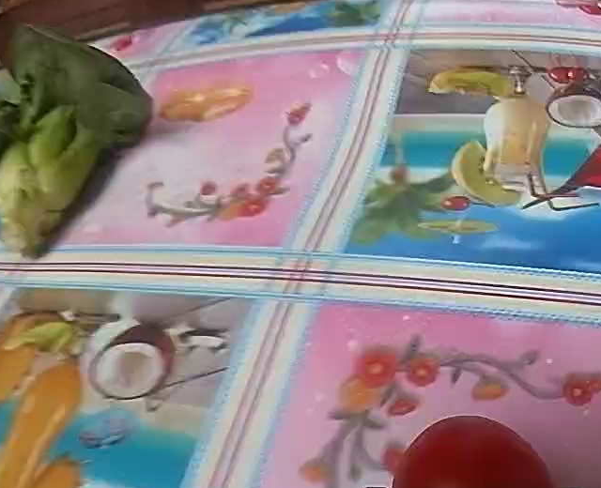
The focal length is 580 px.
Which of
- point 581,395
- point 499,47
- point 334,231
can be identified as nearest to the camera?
point 581,395

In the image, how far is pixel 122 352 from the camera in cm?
18.3

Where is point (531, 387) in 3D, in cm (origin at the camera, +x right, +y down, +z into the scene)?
(5.9, 3.6, 13.7)

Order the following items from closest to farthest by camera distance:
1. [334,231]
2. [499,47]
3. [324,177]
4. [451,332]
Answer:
[451,332]
[334,231]
[324,177]
[499,47]

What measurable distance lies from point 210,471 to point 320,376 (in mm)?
40

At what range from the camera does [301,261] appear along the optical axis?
193mm

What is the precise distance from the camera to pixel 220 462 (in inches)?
5.65

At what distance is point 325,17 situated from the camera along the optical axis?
0.301 m

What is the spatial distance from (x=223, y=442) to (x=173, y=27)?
29.1 cm

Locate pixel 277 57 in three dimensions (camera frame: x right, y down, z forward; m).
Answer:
(-0.016, -0.096, 0.289)

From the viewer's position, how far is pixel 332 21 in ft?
0.973

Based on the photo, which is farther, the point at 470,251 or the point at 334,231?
the point at 334,231

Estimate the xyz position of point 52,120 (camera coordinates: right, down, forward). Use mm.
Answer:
(-116, -59, 245)

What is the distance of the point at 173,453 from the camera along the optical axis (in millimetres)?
149

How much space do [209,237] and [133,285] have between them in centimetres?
3.3

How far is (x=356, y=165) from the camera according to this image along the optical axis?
22.6 centimetres

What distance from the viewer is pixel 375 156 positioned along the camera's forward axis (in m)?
0.227

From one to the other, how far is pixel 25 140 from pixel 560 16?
0.253 m

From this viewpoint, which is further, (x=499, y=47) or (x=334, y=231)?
(x=499, y=47)

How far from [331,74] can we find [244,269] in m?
0.117

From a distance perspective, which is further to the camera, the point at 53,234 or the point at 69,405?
the point at 53,234

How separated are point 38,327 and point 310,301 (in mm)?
109

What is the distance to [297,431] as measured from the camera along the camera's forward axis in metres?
0.145
